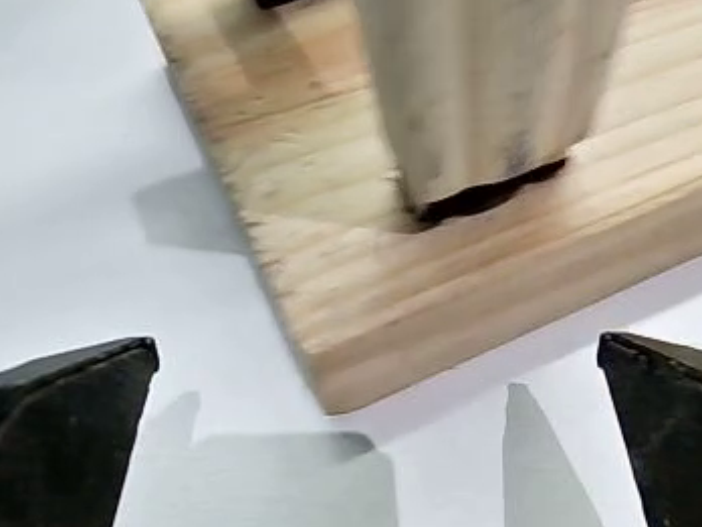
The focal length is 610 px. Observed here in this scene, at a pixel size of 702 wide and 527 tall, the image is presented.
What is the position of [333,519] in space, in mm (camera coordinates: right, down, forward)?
(-3, 50, 114)

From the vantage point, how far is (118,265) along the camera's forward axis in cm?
16.3

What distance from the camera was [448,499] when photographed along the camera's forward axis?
114 millimetres

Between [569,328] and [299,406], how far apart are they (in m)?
0.061

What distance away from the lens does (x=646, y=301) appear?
134 mm

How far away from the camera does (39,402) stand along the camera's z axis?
70 mm

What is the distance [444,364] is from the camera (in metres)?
0.130

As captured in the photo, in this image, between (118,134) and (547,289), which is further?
(118,134)

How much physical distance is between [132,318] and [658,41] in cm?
14.5

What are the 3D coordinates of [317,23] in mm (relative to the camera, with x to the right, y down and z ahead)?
(-10, -68, 183)

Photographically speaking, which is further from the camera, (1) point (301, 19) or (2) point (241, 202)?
(1) point (301, 19)

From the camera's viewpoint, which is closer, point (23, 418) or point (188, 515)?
point (23, 418)

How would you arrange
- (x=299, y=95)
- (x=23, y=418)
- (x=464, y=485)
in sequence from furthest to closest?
(x=299, y=95) → (x=464, y=485) → (x=23, y=418)

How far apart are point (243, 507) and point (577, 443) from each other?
6.7 cm

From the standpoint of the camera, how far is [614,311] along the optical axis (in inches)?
5.26

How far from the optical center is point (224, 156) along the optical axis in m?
0.150

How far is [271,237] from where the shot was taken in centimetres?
13.0

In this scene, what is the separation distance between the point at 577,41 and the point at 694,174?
0.141 feet

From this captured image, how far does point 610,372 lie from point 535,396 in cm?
3.2

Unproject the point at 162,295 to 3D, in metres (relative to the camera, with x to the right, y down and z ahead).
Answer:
(-0.047, 0.008, 0.154)

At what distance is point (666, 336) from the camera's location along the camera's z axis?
5.06 inches

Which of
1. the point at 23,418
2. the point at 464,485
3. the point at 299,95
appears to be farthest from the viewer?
the point at 299,95
